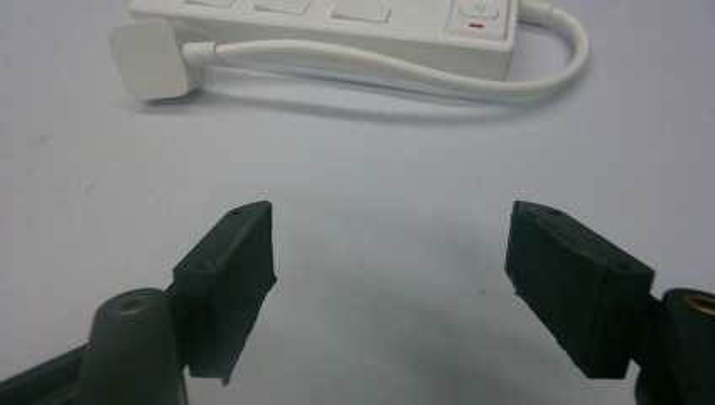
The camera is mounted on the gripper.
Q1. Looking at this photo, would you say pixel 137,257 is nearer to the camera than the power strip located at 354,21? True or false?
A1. True.

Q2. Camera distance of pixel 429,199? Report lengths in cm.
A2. 15.0

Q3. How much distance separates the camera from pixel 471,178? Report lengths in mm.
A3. 155

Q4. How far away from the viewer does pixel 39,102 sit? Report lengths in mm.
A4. 201

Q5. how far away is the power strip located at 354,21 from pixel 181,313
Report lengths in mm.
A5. 163

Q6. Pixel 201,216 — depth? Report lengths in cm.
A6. 15.2

